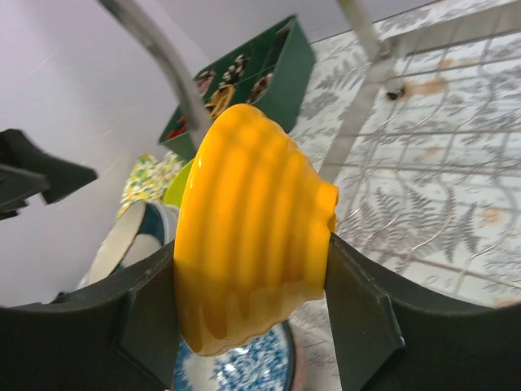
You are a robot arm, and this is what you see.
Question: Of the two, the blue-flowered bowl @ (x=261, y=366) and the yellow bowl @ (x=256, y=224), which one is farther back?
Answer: the blue-flowered bowl

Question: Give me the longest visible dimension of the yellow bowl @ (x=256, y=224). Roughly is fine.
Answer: 4 inches

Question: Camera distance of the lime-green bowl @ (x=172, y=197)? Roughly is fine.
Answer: 20 inches

